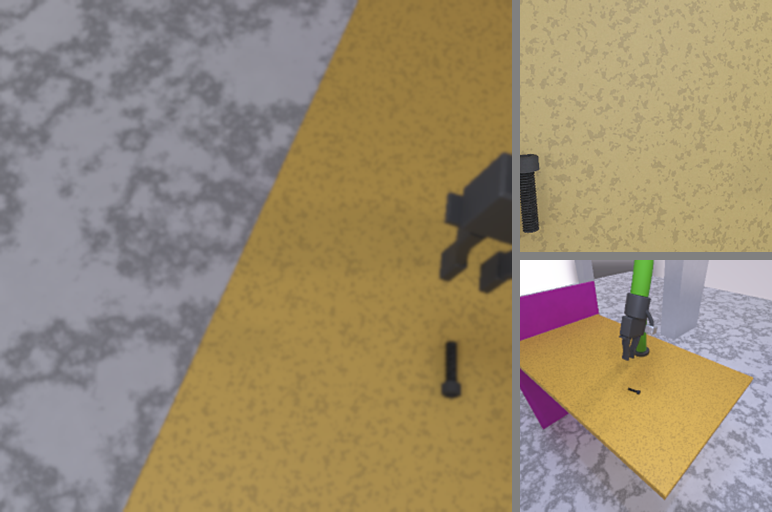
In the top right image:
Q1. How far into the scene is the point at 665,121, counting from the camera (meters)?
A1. 0.298

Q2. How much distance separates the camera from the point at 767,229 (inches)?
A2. 13.3

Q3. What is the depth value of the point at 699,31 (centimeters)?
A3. 30.2

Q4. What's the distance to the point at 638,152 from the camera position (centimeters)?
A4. 29.2

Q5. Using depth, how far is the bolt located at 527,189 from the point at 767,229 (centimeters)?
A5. 21.4

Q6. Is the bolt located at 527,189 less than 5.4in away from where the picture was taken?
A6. nope

